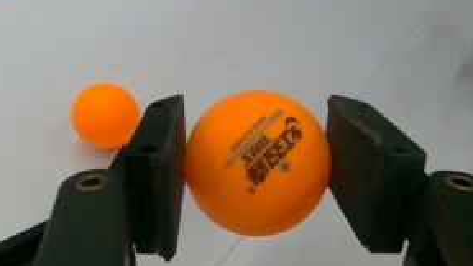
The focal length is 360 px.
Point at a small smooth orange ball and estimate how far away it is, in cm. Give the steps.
Pixel: (105, 109)
Endpoints: (105, 84), (105, 146)
Span in the image = 146 - 84 = 62 px
Actual span ≈ 3.7 cm
Depth = focal length * actual span / span in the image = 360 * 3.7 / 62 = 21.5 cm
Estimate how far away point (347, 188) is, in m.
0.100
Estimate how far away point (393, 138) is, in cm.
8.7
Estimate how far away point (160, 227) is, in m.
0.086
